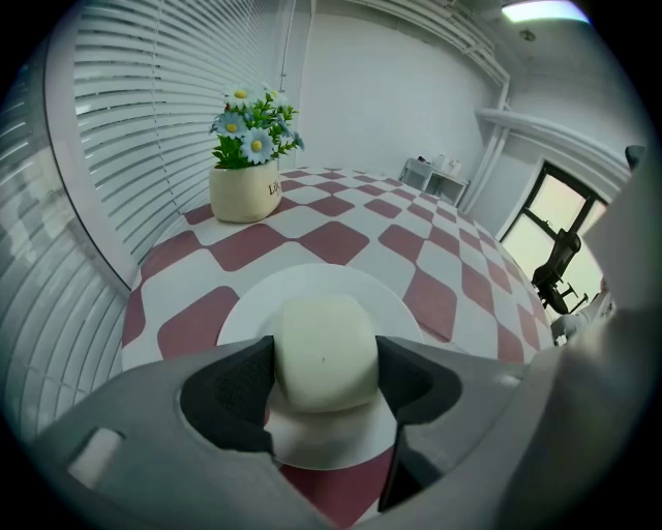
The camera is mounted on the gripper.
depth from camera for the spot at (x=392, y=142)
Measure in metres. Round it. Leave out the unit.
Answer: 1.9
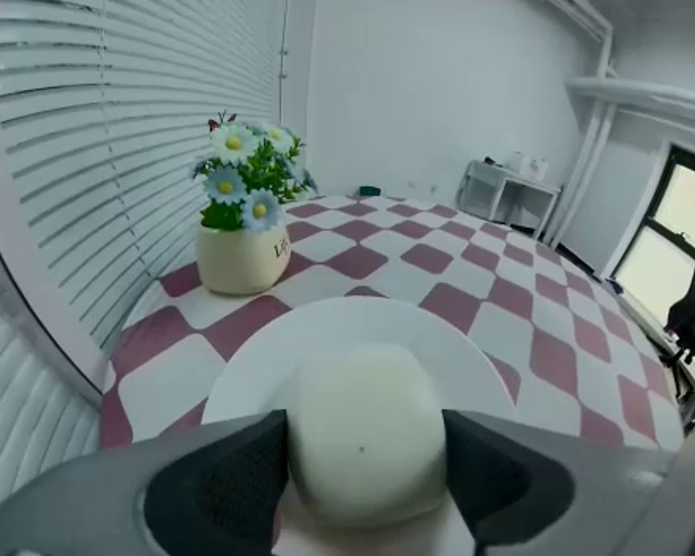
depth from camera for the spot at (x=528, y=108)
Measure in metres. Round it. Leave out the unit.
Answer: 1.9
